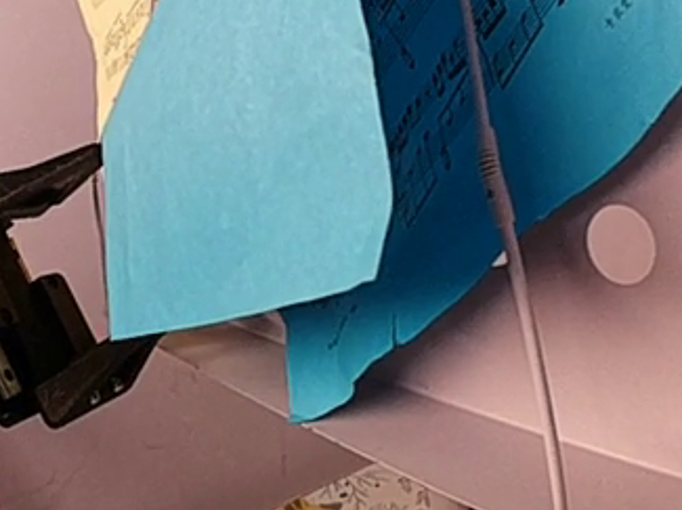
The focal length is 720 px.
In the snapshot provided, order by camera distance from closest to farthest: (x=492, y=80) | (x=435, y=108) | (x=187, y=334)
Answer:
(x=492, y=80), (x=435, y=108), (x=187, y=334)

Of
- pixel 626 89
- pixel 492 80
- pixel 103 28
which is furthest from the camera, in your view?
pixel 103 28

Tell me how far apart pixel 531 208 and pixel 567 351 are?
0.049 meters

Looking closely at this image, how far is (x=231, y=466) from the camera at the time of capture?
965 mm

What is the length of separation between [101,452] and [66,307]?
613 millimetres

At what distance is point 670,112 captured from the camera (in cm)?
14.2

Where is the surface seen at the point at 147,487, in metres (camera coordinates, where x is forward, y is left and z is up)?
(0.916, 0.258, -0.320)

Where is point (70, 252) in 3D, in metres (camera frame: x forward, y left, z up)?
(0.813, 0.322, 0.001)

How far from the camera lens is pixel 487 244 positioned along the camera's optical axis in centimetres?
16.5

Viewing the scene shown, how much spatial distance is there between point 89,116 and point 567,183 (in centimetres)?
74.5

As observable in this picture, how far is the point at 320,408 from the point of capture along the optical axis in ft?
0.751

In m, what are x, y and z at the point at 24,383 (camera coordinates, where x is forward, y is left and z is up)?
(0.307, 0.146, -0.061)

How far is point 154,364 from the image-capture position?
88.9 cm

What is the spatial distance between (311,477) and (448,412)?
85.6cm

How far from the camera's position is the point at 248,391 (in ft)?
0.871

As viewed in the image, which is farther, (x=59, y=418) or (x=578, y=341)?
(x=59, y=418)

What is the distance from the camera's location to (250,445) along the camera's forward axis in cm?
97.2

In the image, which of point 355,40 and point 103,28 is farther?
point 103,28

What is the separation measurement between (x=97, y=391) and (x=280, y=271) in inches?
7.79

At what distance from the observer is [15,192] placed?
292 millimetres

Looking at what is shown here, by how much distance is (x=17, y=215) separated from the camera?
0.324 metres

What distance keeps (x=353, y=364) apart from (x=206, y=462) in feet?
2.635
